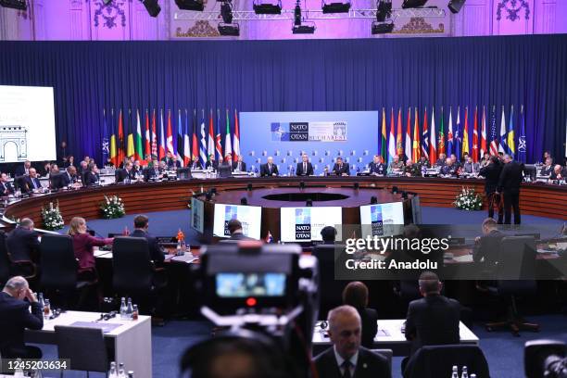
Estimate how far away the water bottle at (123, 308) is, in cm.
528.5
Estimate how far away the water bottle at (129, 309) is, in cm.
525.4
